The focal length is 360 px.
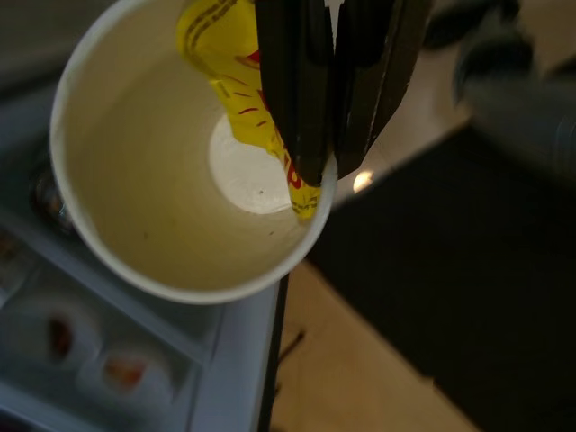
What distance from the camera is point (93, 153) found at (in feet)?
0.352

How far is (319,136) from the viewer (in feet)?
0.256

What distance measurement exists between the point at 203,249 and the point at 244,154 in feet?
0.162

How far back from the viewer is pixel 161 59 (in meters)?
0.109

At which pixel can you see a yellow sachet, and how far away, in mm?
(221,55), 105 mm

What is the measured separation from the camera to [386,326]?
3.145 ft

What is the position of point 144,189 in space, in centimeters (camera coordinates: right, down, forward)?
(-5.3, -1.2, 13.2)

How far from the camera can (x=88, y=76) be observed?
0.094 m

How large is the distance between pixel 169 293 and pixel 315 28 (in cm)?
7.6

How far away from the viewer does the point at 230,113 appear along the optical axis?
134 millimetres

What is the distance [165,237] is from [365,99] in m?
0.088

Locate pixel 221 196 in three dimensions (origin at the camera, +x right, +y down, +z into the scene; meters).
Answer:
(-0.030, -0.012, 0.163)

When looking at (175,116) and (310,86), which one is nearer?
(310,86)

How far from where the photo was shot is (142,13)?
91 millimetres

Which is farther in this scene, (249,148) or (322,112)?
(249,148)

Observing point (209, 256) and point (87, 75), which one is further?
point (209, 256)

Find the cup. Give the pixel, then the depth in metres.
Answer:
[154, 189], 0.137 metres

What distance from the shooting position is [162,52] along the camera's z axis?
0.106m
